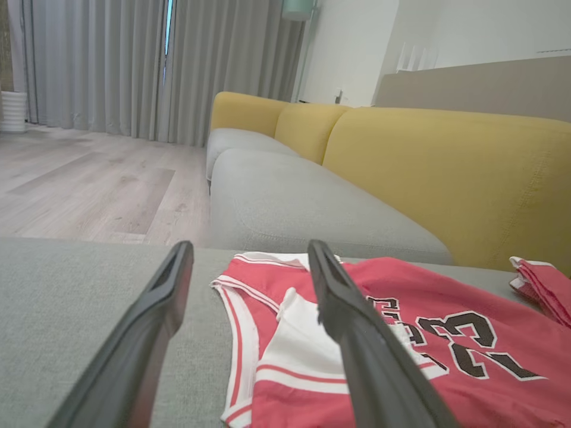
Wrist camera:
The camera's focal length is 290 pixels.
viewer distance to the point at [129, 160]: 88.3 inches.
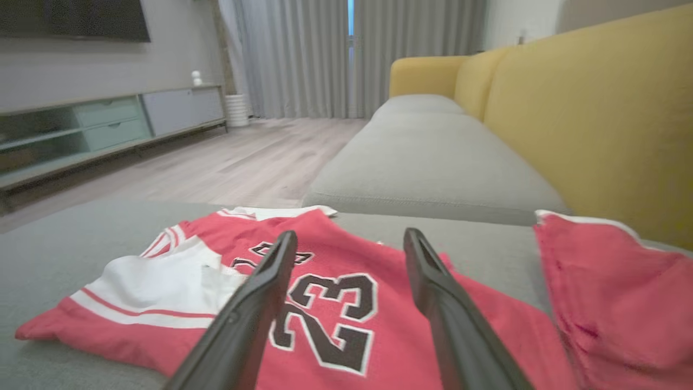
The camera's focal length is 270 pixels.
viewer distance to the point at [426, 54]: 120.0 inches.
